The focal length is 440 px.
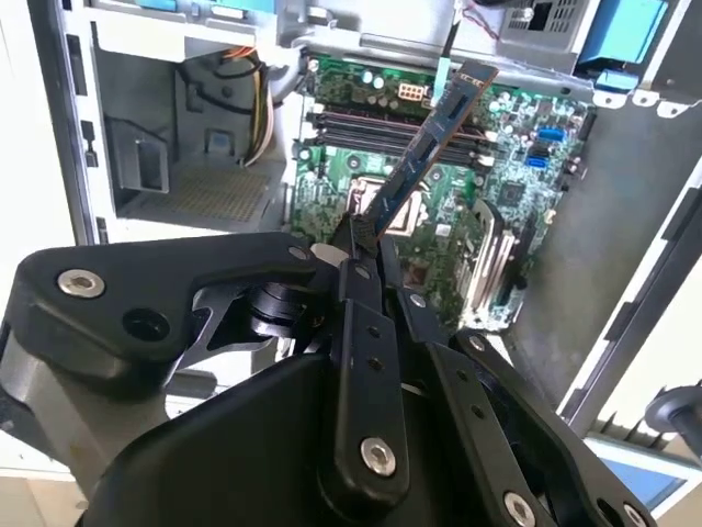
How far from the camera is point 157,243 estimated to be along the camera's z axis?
3.47 inches

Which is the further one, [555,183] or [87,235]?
[555,183]

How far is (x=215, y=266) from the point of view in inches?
3.64

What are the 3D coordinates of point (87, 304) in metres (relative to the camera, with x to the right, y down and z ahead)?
(-0.040, 0.006, 0.065)

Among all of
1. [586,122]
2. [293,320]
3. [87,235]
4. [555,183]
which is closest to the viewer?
[293,320]

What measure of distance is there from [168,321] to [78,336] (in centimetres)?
1.3

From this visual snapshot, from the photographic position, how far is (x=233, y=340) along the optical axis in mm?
101

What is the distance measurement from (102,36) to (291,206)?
220 mm

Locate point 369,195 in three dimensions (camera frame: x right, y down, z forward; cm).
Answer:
(1.8, -6.0, 39.5)

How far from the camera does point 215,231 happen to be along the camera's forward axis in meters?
0.26

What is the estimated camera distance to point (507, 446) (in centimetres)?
7.5

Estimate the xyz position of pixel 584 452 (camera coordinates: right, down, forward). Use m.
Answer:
(0.047, 0.039, 0.087)

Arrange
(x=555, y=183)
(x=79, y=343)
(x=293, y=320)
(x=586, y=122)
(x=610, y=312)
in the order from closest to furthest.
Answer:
(x=79, y=343), (x=293, y=320), (x=610, y=312), (x=586, y=122), (x=555, y=183)

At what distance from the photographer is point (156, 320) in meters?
0.07

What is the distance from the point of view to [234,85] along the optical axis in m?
0.36

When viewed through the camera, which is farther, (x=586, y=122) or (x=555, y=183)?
(x=555, y=183)

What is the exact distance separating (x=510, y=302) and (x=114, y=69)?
0.40 m

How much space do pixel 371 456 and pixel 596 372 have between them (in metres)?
0.29

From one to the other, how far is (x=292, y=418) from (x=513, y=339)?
17.27 inches

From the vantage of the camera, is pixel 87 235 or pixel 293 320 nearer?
pixel 293 320

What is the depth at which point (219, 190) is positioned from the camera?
31.7 cm

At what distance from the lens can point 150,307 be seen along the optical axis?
7.1 centimetres

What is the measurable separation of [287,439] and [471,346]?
6.1 centimetres
